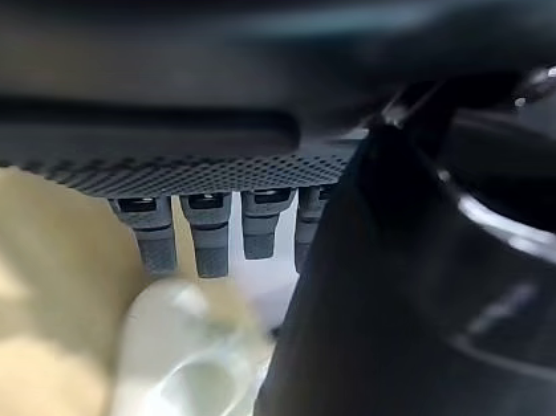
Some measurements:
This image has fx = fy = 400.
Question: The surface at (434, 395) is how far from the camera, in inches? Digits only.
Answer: 3

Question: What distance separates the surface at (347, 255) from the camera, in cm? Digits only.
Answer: 7

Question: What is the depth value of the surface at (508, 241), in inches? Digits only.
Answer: 2

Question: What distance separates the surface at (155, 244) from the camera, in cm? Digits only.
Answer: 14

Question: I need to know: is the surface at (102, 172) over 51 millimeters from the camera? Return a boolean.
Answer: True

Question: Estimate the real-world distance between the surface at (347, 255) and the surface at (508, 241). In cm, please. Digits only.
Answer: 2

